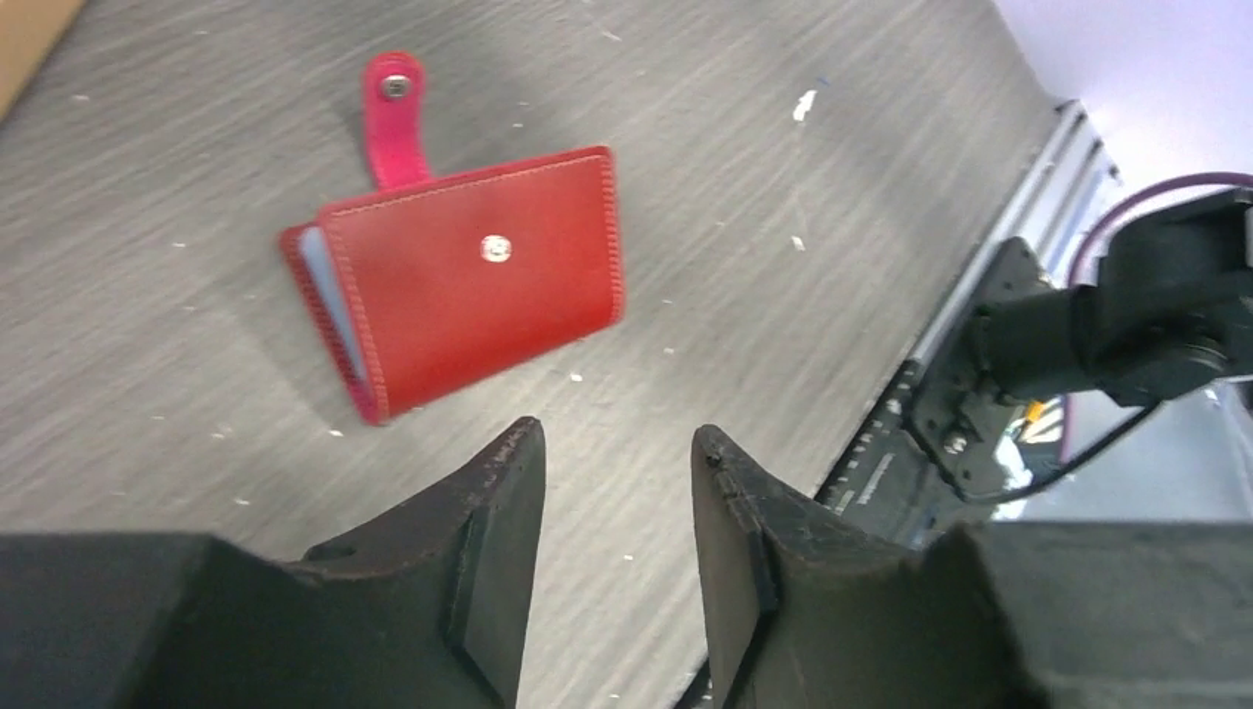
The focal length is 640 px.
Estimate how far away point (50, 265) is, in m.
0.19
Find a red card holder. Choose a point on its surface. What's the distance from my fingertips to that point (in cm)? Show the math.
Where the fingertips would meet: pixel (615, 435), depth ≈ 14.9 cm
Red card holder: pixel (472, 257), depth ≈ 22.0 cm
Ahead = object depth − fingertip depth = 22.0 − 14.9 = 7.1 cm
Right of the fingertips ≈ -5.1 cm
Down from the fingertips ≈ -5.3 cm
Straight-line distance = √(ahead² + right² + down²) = √(7.1² + (-5.1)² + (-5.3)²) = 10.2 cm
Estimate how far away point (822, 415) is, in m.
0.34
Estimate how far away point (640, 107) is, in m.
0.31
